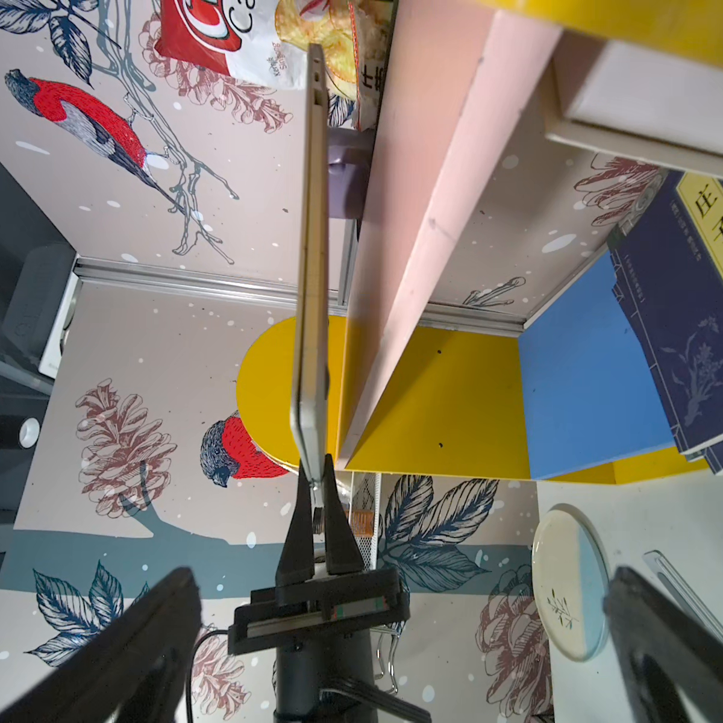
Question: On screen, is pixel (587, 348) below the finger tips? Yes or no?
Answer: No

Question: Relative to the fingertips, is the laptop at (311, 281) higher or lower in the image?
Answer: Higher

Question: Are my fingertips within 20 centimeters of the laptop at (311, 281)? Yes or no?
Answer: Yes

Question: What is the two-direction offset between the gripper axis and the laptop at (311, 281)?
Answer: Left 3.7 centimeters / up 4.1 centimeters

